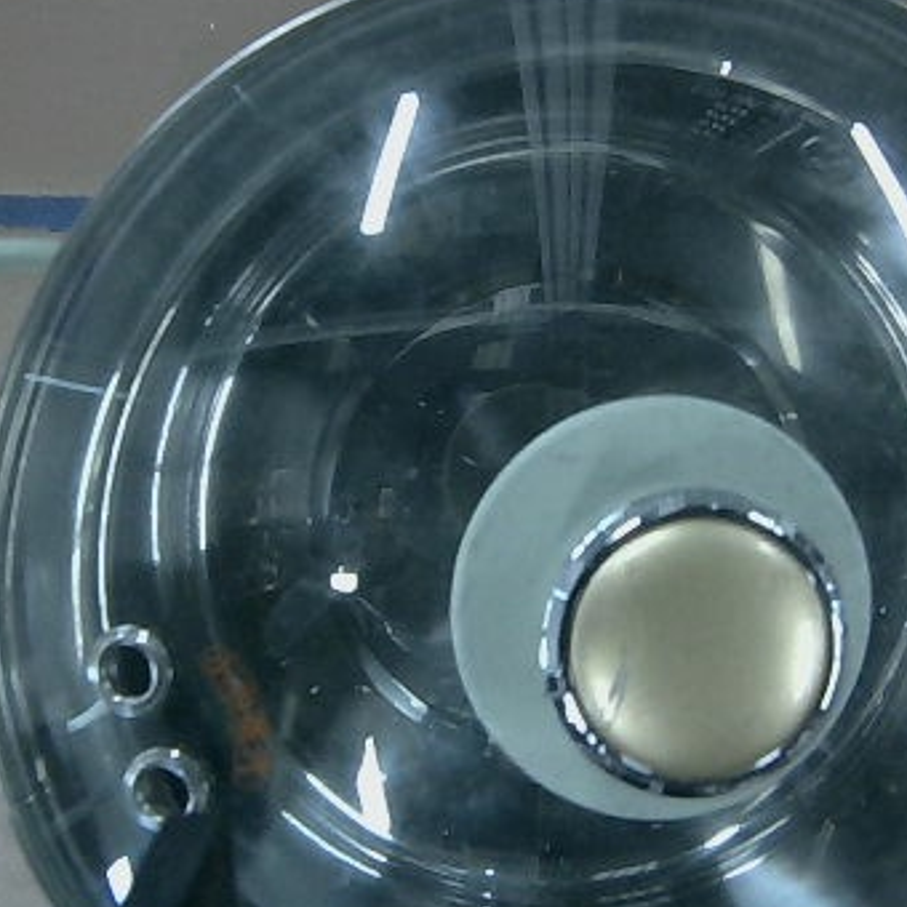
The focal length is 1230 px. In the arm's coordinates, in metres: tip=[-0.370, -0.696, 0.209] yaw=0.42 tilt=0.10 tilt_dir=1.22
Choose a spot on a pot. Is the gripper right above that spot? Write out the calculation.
Pot: at (609, 460)
Going straight down, the gripper lands at: (586, 792)
Gap right in the image ≈ 0.004 m
Gap up in the image ≈ 0.046 m
Image right, in the arm's axes = (cos(yaw), sin(yaw)) = (cos(0.42), sin(0.42)) = (0.913, 0.408)
Image up, in the arm's axes = (-sin(yaw), cos(yaw)) = (-0.408, 0.913)
Move = gap right × image right + gap up × image up = 0.004 × (0.913, 0.408) + 0.046 × (-0.408, 0.913) = (-0.015, 0.044) m
Target = tip + move = (-0.370, -0.696) + (-0.015, 0.044) = (-0.385, -0.652) m
Length of the move = √((-0.015)² + 0.044²) = 0.046 m
Lined up (within 0.02 m)? 0.046 ≥ 0.02, so no
